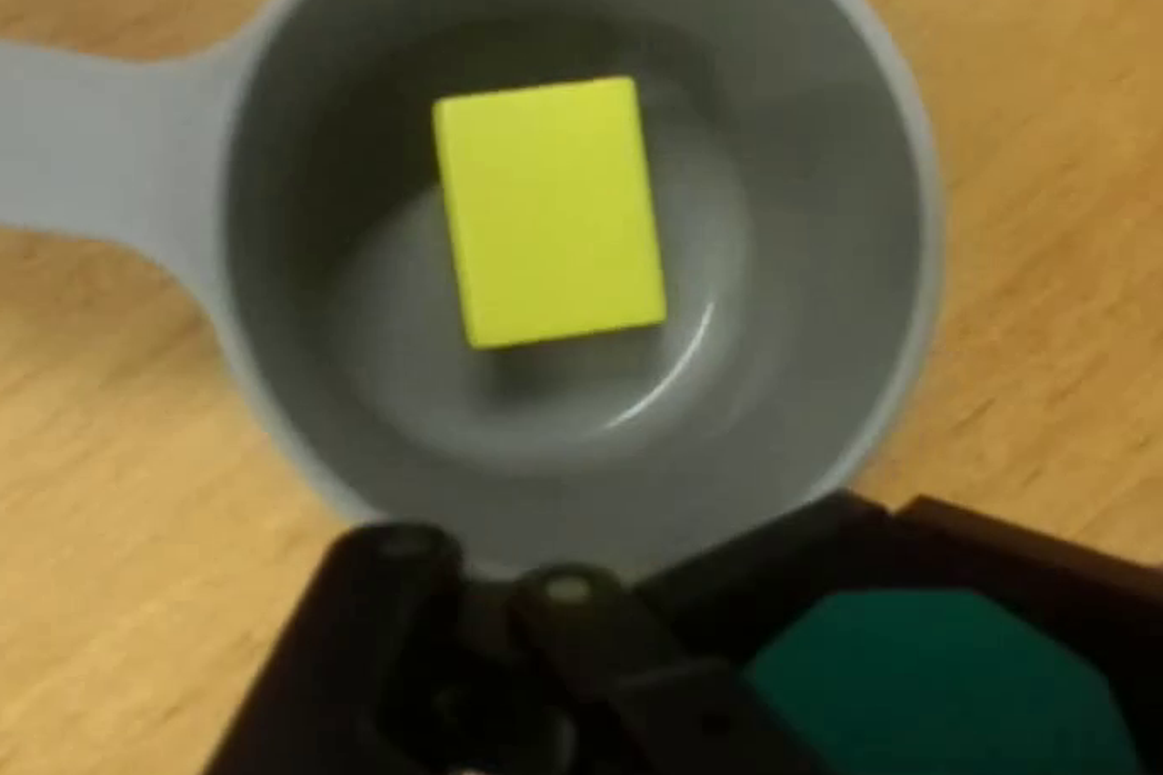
Confirm or deny: the yellow block at pixel <548, 211> is wider than 6 cm. Format: JSON
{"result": false}
Which sits closer to the camera, the green block at pixel <946, 691> or the yellow block at pixel <548, 211>, in this frame? Format: JSON
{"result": "green block"}
